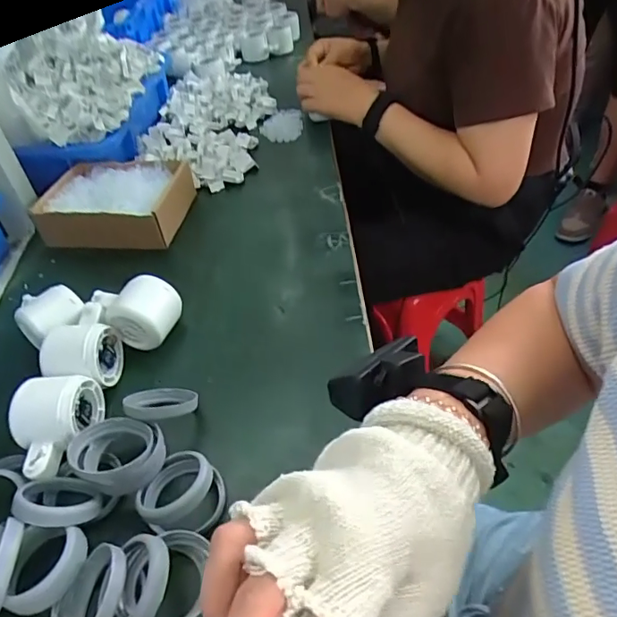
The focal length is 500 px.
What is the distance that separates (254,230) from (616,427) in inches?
18.41

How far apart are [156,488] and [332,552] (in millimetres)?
220

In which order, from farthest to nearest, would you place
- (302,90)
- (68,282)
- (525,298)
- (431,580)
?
(302,90) > (68,282) > (525,298) > (431,580)

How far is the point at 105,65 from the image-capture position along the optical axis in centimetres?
75.8

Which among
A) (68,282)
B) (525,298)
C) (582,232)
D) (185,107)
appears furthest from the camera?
(582,232)

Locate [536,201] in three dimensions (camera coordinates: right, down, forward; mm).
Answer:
(425, -199, 938)

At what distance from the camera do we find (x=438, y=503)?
218mm

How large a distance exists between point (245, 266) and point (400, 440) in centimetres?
35.6

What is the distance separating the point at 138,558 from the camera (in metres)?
0.32

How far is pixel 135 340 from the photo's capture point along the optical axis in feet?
1.59

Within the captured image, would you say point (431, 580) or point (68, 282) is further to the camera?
point (68, 282)

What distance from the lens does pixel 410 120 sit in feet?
2.35

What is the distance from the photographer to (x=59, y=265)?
620 millimetres

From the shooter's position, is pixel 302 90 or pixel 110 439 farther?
pixel 302 90

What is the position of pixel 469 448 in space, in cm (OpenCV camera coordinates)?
(7.8, 6.8, 24.5)

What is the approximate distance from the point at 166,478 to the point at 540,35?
788 millimetres

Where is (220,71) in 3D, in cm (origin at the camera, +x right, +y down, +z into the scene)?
(-16.6, -44.7, 95.3)

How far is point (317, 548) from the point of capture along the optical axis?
20.3 centimetres

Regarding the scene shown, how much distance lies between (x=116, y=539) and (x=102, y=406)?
0.11 meters

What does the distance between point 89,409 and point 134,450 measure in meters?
0.05

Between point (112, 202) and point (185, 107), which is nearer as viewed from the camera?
point (112, 202)

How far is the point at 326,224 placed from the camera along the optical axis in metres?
0.60

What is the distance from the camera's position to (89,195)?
660 millimetres
